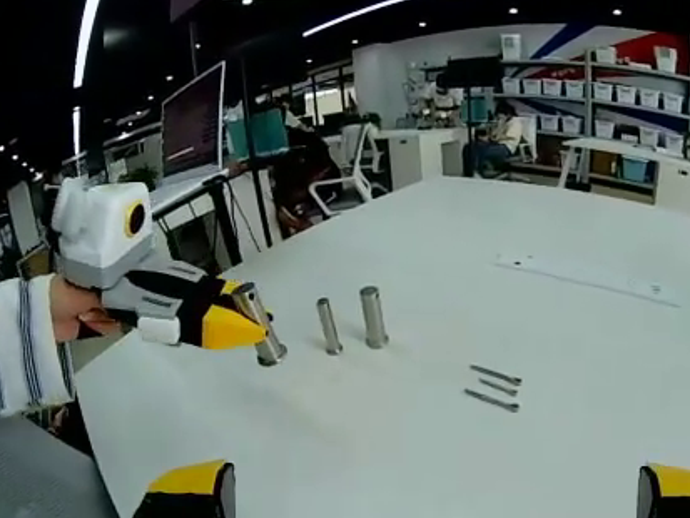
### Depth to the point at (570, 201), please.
77 cm

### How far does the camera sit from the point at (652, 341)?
27 cm

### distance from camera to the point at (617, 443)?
18 cm

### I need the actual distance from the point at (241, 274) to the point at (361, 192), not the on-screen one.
181 cm

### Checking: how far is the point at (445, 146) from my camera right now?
387 cm

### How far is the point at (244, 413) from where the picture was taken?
31 cm

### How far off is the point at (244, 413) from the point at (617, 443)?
33 cm

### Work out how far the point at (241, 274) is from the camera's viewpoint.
64 cm

